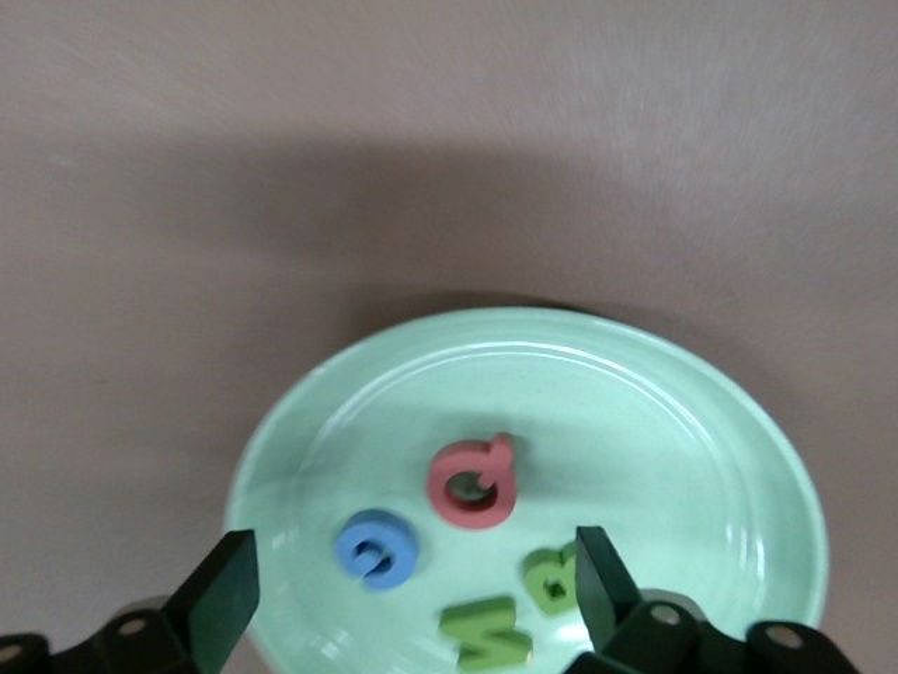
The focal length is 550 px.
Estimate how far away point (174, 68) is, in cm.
16.7
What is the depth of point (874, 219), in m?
0.16
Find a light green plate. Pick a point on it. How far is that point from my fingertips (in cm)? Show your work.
Where the fingertips would meet: at (416, 537), depth ≈ 16.4 cm
Light green plate: at (643, 445), depth ≈ 18.6 cm
Forward = object depth − fingertip depth = 18.6 − 16.4 = 2.2 cm
Right of the fingertips ≈ 7.6 cm
Down from the fingertips ≈ -2.3 cm
Distance = √(forward² + right² + down²) = √(2.2² + 7.6² + (-2.3)²) = 8.2 cm
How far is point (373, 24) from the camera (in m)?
0.16
